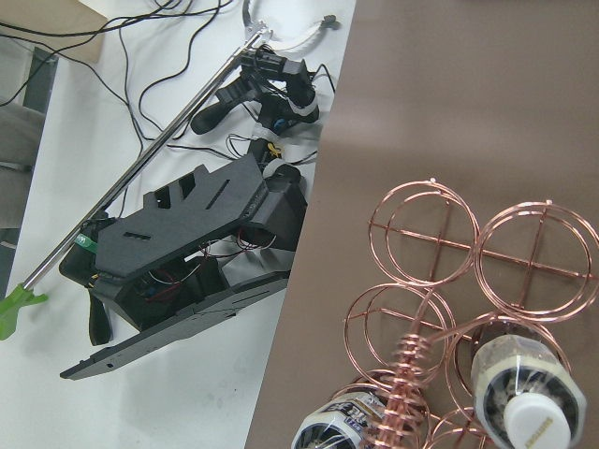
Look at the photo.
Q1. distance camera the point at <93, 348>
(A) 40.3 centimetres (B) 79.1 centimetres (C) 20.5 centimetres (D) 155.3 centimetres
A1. B

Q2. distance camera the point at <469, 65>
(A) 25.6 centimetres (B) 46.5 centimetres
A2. B

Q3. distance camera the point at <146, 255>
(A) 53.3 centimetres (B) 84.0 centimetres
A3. A

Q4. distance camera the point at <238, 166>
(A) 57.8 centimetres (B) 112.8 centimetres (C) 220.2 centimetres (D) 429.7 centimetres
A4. A

